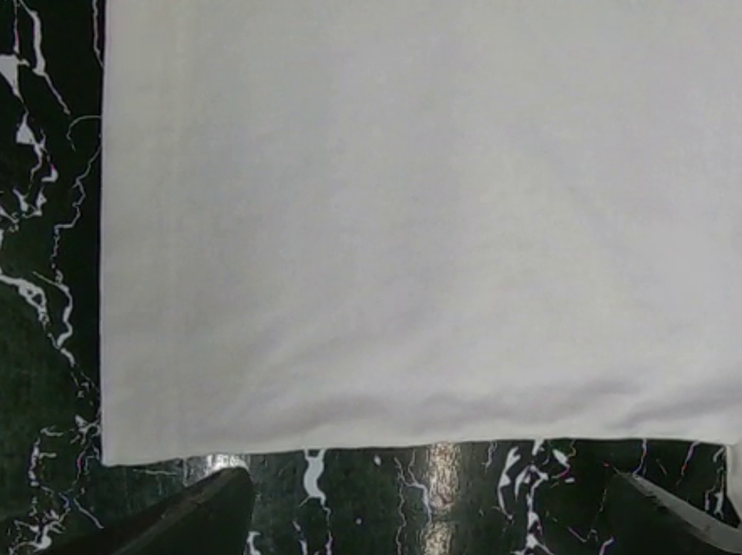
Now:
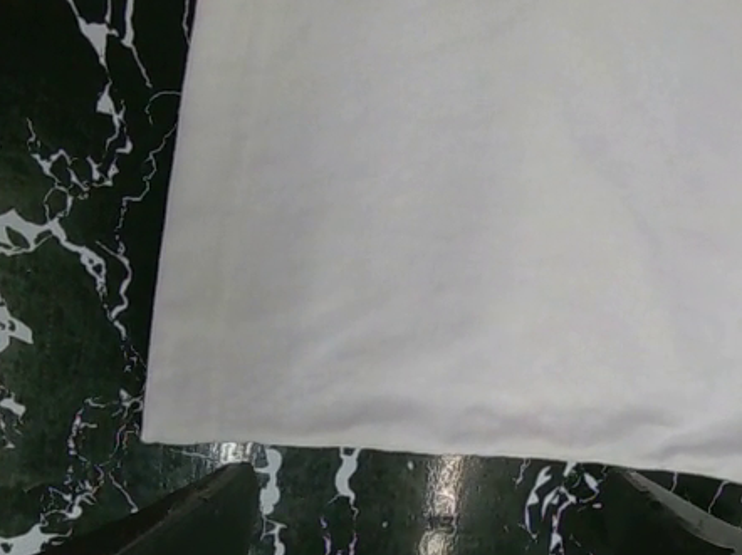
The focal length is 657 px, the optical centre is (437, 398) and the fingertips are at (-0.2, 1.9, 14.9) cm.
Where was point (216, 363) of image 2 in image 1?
[170, 379]
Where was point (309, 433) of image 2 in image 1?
[272, 439]
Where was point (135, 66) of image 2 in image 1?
[50, 94]
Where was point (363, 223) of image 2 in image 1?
[302, 226]
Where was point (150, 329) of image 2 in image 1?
[98, 353]
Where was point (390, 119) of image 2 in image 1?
[316, 121]
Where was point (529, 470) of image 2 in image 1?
[497, 452]
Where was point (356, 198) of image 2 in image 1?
[292, 202]
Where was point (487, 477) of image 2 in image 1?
[455, 463]
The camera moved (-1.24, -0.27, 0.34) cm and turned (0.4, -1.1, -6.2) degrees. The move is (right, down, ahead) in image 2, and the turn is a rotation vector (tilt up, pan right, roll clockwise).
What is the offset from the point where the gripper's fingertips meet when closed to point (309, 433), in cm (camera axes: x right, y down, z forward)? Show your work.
Match in image 1: (272, 439)
Lens distortion: small
Without the rotation = (272, 439) rotated by (-0.4, 1.1, 6.2) degrees = (282, 426)
Disparity in x = 282 - 309 = -27 px
Pixels from centre = 282 - 437 = -155 px
Depth = (focal length * move right - pixels from centre * move ahead) / disparity = (657 * (-1.24) - (-155) * 0.34) / (-27) = (-814.68 - (-52.7)) / (-27) = -761.98 / (-27) = 28.2 cm
Right of the camera = (x - centre x) * depth / focal length = (309 - 437) * 28.2 / 657 = -5.5 cm
Down from the camera = (y - centre y) * depth / focal length = (433 - 398) * 28.2 / 657 = 1.5 cm
From the fingertips = (right, down, depth) - fingertips = (-5.5, 1.5, 28.2) - (-0.2, 1.9, 14.9) = (-5.3, -0.4, 13.3) cm
Between the fingers? no
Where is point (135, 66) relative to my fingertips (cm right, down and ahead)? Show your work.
Match in image 1: (50, 94)
Lens distortion: small
Without the rotation = (50, 94) rotated by (-0.4, 1.1, 6.2) degrees = (102, 64)
Disparity in x = 102 - 135 = -33 px
Pixels from centre = 102 - 437 = -335 px
Depth = (focal length * move right - pixels from centre * move ahead) / disparity = (657 * (-1.24) - (-335) * 0.34) / (-33) = (-814.68 - (-113.9)) / (-33) = -700.78 / (-33) = 21.2 cm
Right of the camera ~ -9.9 cm
Down from the camera ~ -10.9 cm
From the fingertips = (right, down, depth) - fingertips = (-9.9, -10.9, 21.2) - (-0.2, 1.9, 14.9) = (-9.7, -12.8, 6.3) cm
Between the fingers? no
